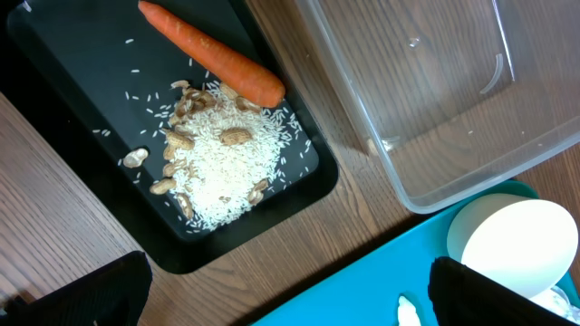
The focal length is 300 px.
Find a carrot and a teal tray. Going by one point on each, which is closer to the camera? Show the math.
Carrot: pixel (256, 84), depth ≈ 23.8 cm
Teal tray: pixel (353, 299), depth ≈ 34.5 cm
Compare the depths: 23.8 < 34.5
Closer: carrot
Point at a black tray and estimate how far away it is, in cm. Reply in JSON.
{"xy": [69, 34], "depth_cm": 24.1}
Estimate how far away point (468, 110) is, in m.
0.293
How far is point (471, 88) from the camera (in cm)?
28.6
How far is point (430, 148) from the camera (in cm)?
30.1
